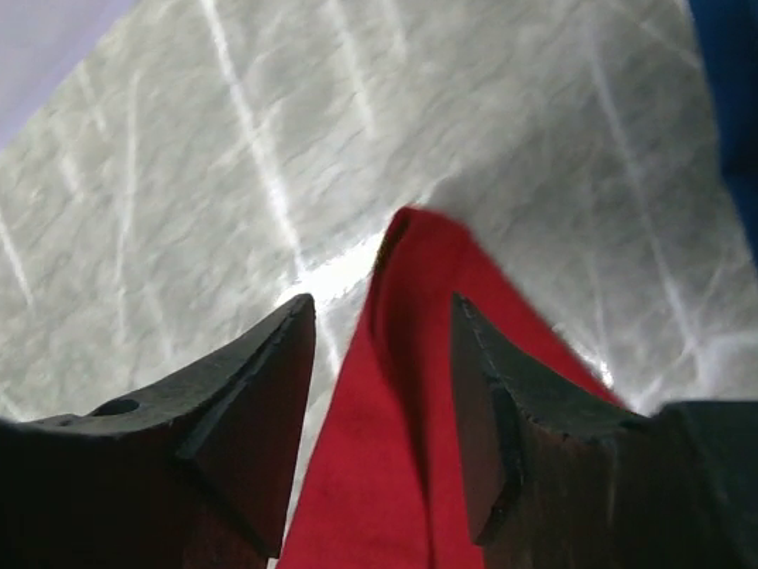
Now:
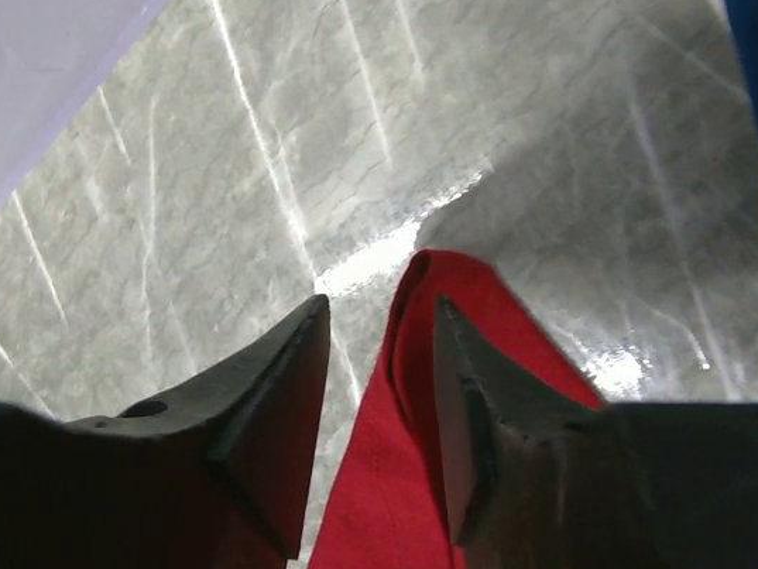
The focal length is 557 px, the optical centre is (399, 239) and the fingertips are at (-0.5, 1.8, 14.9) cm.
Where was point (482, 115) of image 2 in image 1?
[458, 83]
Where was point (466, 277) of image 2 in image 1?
[443, 237]
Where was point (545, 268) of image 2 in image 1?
[517, 227]
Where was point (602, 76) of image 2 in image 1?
[567, 45]
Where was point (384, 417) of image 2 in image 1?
[364, 378]
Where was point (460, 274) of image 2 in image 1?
[438, 234]
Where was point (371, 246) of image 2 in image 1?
[352, 214]
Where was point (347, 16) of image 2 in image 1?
out of view
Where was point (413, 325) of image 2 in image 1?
[397, 279]
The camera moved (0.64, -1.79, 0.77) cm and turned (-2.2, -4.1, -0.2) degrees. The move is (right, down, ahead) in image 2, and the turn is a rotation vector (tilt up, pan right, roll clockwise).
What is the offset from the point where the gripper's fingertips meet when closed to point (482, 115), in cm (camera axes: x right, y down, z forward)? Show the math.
Match in image 1: (458, 83)
Lens distortion: small
Without the rotation = (458, 83) rotated by (2.2, 4.1, 0.2) degrees = (500, 58)
Disparity in y = 58 - 115 = -57 px
Pixels from centre = 58 - 239 = -181 px
Depth = (focal length * move down - pixels from centre * move ahead) / disparity = (557 * (-1.79) - (-181) * 0.77) / (-57) = (-997.03 - (-139.37)) / (-57) = -857.66 / (-57) = 15.0 cm
Right of the camera = (x - centre x) * depth / focal length = (482 - 399) * 15.0 / 557 = 2.2 cm
Down from the camera = (y - centre y) * depth / focal length = (115 - 239) * 15.0 / 557 = -3.3 cm
Offset = (right, down, depth) - fingertips = (2.2, -3.3, 15.0) - (-0.5, 1.8, 14.9) = (2.7, -5.1, 0.1) cm
If I closed now, would that point be between the fingertips? no
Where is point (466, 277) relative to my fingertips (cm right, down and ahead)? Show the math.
Match in image 1: (443, 237)
Lens distortion: small
Without the rotation = (443, 237) rotated by (2.2, 4.1, 0.2) degrees = (484, 216)
Disparity in y = 216 - 277 = -61 px
Pixels from centre = 216 - 239 = -23 px
Depth = (focal length * move down - pixels from centre * move ahead) / disparity = (557 * (-1.79) - (-23) * 0.77) / (-61) = (-997.03 - (-17.71)) / (-61) = -979.32 / (-61) = 16.1 cm
Right of the camera = (x - centre x) * depth / focal length = (466 - 399) * 16.1 / 557 = 1.9 cm
Down from the camera = (y - centre y) * depth / focal length = (277 - 239) * 16.1 / 557 = 1.1 cm
Offset = (right, down, depth) - fingertips = (1.9, 1.1, 16.1) - (-0.5, 1.8, 14.9) = (2.4, -0.7, 1.2) cm
If I closed now, would that point be between the fingertips? maybe
